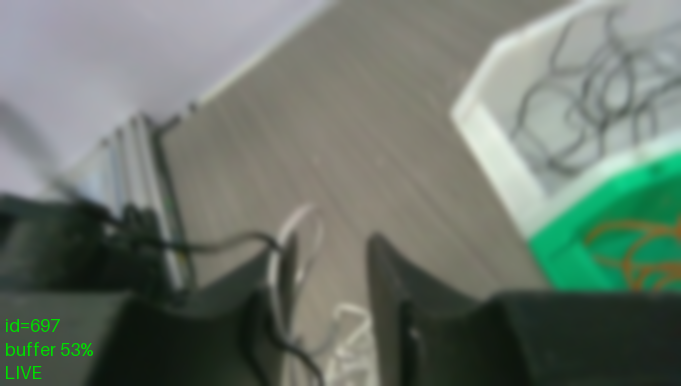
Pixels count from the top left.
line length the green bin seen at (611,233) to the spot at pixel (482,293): 3.4 inches
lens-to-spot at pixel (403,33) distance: 15.6 inches
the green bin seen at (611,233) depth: 8.2 inches
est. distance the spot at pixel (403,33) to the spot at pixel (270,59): 7.4 inches
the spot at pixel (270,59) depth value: 18.9 inches
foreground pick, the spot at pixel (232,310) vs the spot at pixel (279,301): the spot at pixel (232,310)
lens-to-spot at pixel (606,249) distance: 8.6 inches
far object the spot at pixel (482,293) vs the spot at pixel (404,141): the spot at pixel (404,141)
